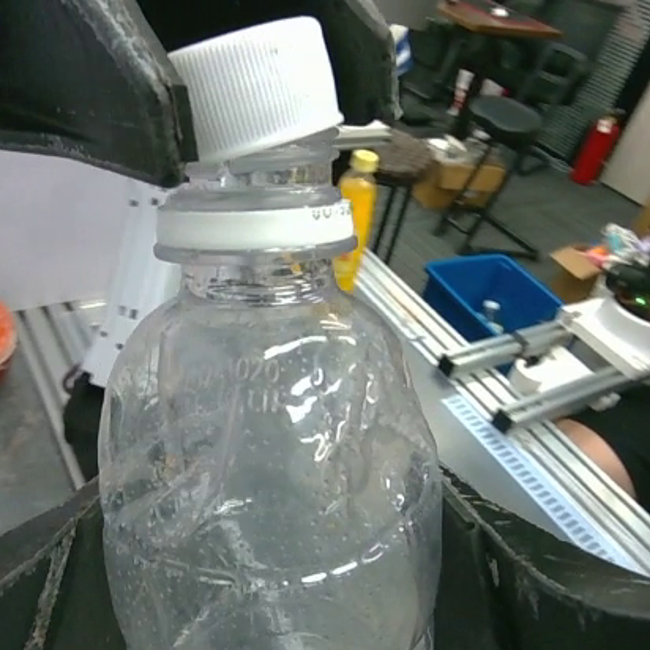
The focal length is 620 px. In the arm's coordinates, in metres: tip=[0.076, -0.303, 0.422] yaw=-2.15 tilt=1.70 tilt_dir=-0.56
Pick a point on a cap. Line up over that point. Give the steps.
Cap: pixel (262, 87)
Where the gripper would land: (280, 458)
Gap right in the picture ≈ -0.014 m
Gap up in the picture ≈ -0.013 m, ignoring height (the point only appears above the landing spot because of the viewpoint)
Picture right, in the arm's axes = (cos(yaw), sin(yaw)) = (cos(-2.15), sin(-2.15)) = (-0.547, -0.837)
Picture up, in the arm's axes = (-sin(yaw), cos(yaw)) = (0.837, -0.547)
Move = gap right × picture right + gap up × picture up = -0.014 × (-0.547, -0.837) + (-0.013) × (0.837, -0.547) = (-0.003, 0.019) m
Target = tip + move = (0.076, -0.303) + (-0.003, 0.019) = (0.073, -0.284) m
Distance to move = √((-0.003)² + 0.019²) = 0.019 m
Lined up to begin with (within 0.02 m)? 0.019 < 0.02, so yes
